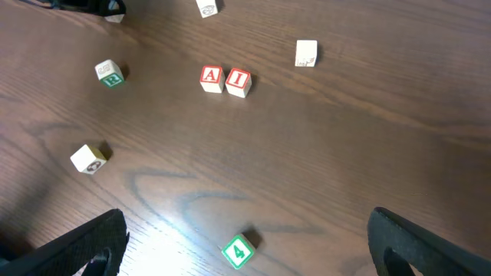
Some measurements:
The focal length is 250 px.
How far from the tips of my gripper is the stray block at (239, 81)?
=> 30.2 centimetres
